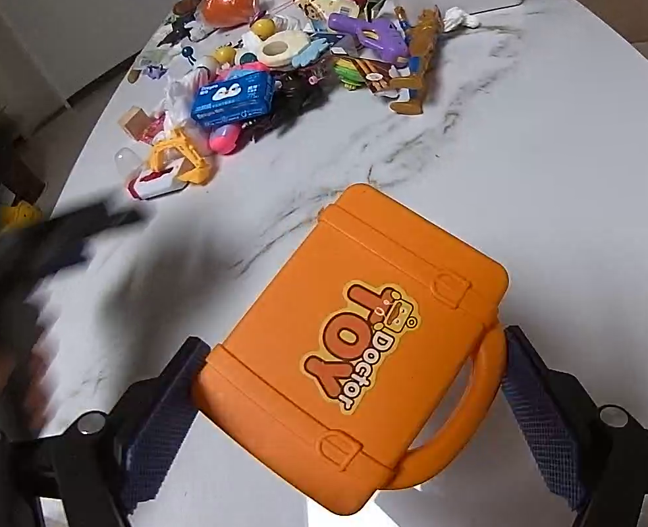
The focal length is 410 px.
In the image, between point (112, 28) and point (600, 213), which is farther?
point (112, 28)

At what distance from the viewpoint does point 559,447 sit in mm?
64

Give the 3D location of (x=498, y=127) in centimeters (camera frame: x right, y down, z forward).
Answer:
(14.1, -10.9, 29.4)

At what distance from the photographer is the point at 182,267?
340 mm

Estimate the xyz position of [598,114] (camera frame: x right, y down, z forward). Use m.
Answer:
(0.226, -0.120, 0.262)

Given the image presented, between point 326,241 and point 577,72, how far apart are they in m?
0.348

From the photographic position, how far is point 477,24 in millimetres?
375

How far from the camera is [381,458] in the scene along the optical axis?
3.28 inches

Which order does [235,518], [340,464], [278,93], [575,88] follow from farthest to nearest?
[278,93], [575,88], [235,518], [340,464]

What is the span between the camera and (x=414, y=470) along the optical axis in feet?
0.278

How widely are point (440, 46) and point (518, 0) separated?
0.452ft

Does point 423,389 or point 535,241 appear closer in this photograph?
point 423,389

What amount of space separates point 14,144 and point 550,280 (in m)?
5.024

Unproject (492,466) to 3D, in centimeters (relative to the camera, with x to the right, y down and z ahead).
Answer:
(8.6, 10.8, 18.0)

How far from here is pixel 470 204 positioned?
26.8 centimetres

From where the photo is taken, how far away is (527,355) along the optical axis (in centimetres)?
8.6

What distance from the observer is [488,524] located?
0.165m

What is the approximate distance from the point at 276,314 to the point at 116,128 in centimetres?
63.0

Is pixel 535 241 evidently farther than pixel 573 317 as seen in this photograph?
Yes

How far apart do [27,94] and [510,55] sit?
4454mm

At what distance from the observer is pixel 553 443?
0.067 m

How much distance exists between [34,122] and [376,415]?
471.3 centimetres

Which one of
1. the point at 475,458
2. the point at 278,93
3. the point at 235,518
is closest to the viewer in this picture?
the point at 475,458
